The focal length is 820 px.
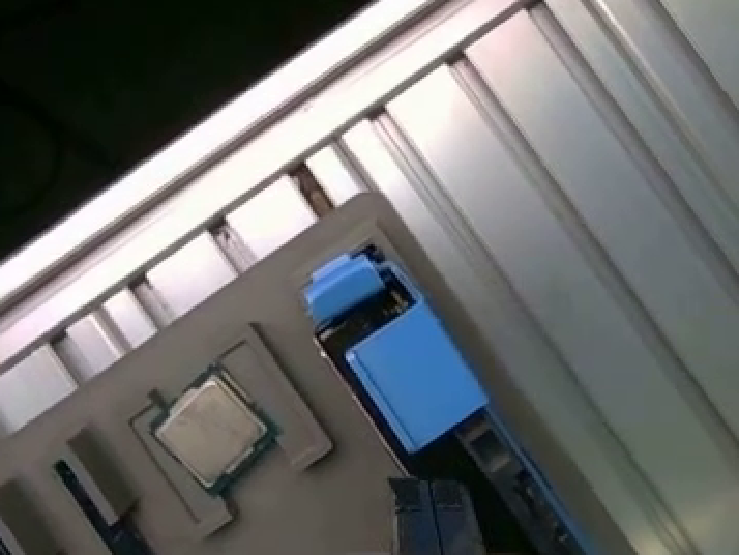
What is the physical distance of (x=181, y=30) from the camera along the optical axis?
3.663ft

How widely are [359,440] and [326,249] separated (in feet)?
0.251

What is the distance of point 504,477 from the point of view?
183mm

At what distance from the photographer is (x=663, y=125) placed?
332mm

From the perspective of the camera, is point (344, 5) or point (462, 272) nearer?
point (462, 272)

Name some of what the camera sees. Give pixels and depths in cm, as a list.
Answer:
- disk [410, 373]: 17.7 cm
- square chip [216, 427]: 31.8 cm
- grey tray [280, 317]: 32.8 cm

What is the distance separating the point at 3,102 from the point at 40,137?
73 mm

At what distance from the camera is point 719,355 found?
0.337 metres

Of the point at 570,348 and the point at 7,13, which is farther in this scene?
the point at 7,13

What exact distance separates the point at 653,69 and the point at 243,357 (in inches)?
8.00

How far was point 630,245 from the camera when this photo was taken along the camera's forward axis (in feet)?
1.098

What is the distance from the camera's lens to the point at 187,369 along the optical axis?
327mm

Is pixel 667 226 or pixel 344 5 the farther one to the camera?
pixel 344 5

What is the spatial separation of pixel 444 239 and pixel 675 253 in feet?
0.314

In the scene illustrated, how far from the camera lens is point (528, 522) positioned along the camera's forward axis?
0.602 feet

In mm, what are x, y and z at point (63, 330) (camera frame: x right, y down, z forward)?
(-125, 21, 337)

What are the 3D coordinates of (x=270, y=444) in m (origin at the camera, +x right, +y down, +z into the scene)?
(-0.039, 0.065, 0.330)

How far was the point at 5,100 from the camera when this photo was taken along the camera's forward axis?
112.8cm
